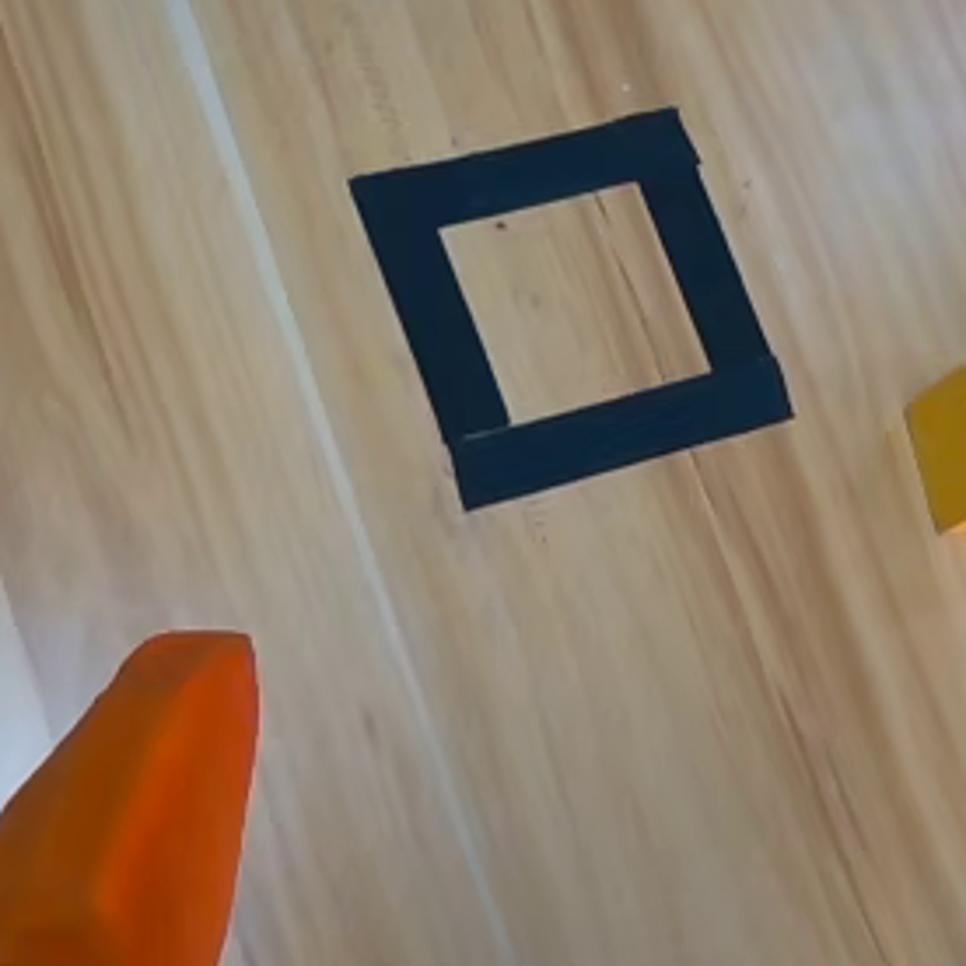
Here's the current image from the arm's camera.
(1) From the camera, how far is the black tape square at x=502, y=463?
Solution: 381 mm
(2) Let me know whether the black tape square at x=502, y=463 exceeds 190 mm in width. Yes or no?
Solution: no
